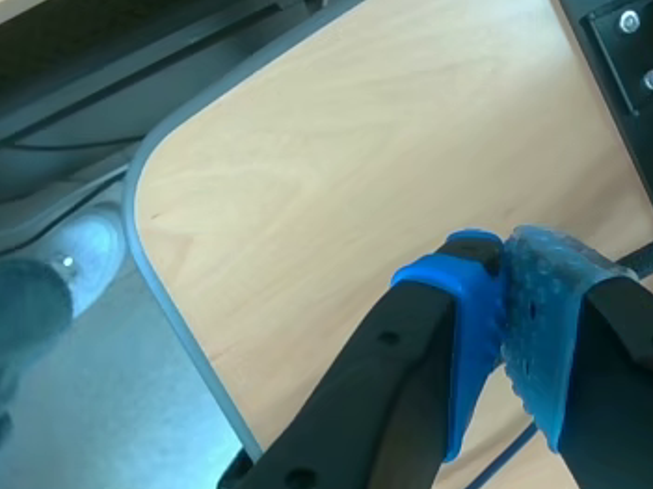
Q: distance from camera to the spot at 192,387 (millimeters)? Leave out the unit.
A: 1159
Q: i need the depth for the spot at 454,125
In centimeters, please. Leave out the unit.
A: 35.8
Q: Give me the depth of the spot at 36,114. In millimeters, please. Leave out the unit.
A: 572
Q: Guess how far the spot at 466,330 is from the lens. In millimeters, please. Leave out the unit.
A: 109
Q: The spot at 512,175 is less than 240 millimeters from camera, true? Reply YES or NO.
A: NO.
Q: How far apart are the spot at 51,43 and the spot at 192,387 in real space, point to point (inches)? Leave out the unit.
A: 28.7
